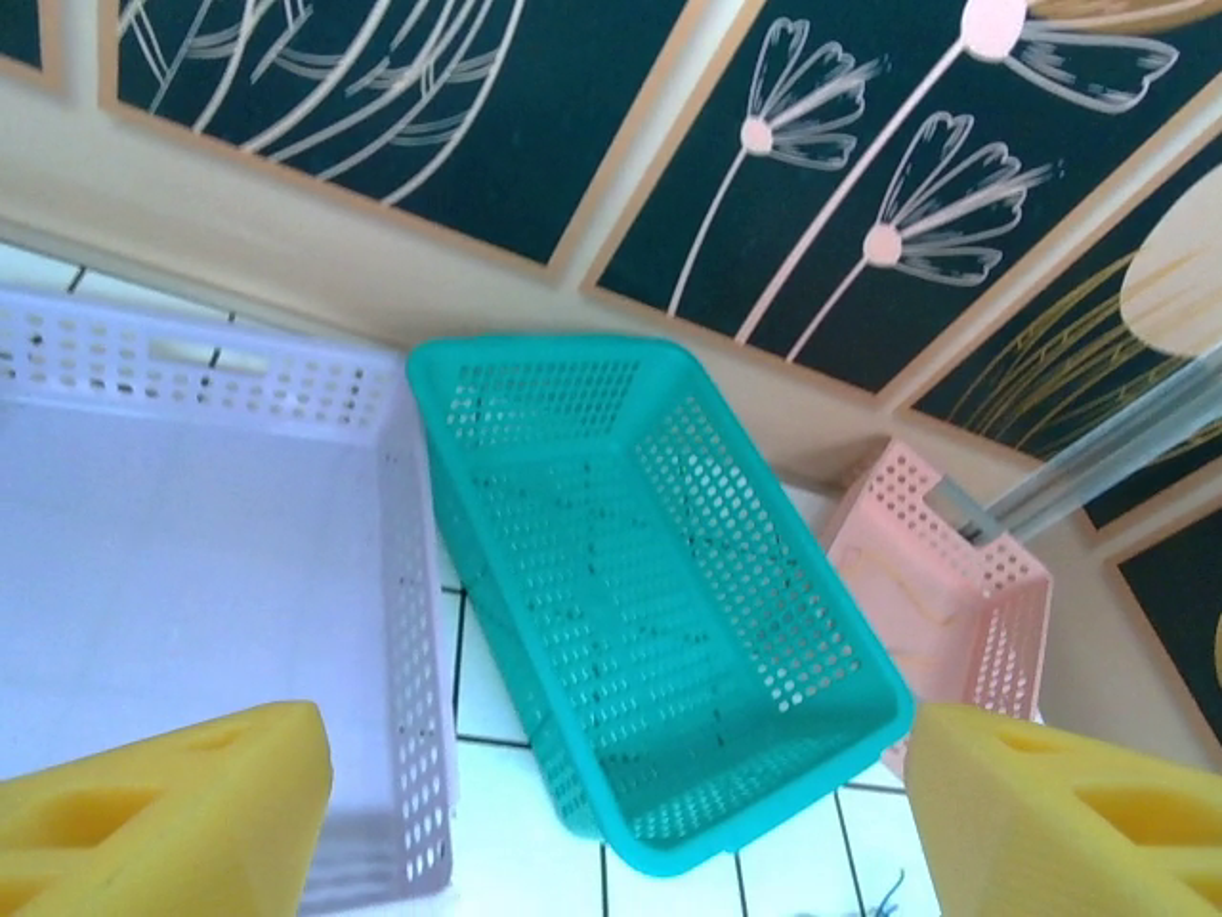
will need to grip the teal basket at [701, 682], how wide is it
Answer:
35.5 cm
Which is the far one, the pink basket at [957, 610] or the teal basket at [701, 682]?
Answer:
the pink basket
